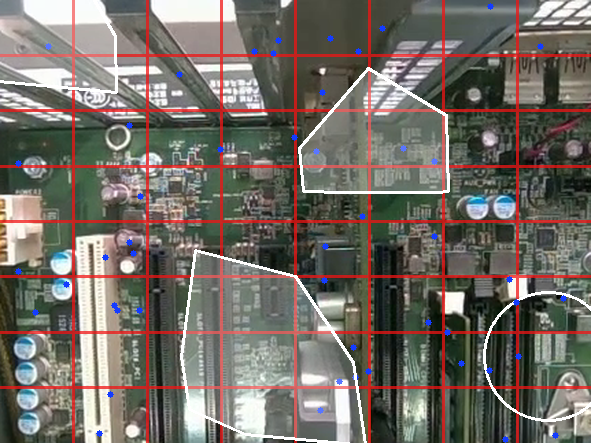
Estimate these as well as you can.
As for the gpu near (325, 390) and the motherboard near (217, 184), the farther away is the motherboard.
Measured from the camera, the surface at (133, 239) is 188 mm away.
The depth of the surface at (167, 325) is 193 mm.
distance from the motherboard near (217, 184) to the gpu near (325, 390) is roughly 98 mm
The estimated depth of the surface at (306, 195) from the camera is 194 mm.
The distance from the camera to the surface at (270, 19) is 93 mm.
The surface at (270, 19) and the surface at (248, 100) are 74 mm apart.
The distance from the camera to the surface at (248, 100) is 166 mm.
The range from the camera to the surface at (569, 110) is 190 mm.
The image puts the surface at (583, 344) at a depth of 194 mm.
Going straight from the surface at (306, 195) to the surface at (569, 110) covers 97 mm.
